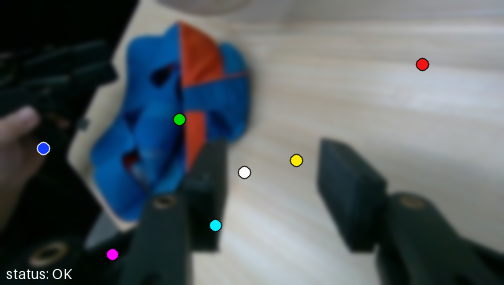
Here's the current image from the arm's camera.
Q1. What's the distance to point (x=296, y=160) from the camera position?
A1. approximately 178 millimetres

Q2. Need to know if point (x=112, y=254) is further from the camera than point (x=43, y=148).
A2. no

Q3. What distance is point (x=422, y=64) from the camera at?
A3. approximately 148 millimetres

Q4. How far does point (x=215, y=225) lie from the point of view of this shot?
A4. approximately 76 millimetres

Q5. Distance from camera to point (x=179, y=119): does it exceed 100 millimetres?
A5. yes

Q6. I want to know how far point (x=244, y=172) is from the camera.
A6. approximately 202 millimetres

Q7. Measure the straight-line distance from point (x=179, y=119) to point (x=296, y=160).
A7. approximately 112 millimetres

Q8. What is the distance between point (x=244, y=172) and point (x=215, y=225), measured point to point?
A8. approximately 126 millimetres

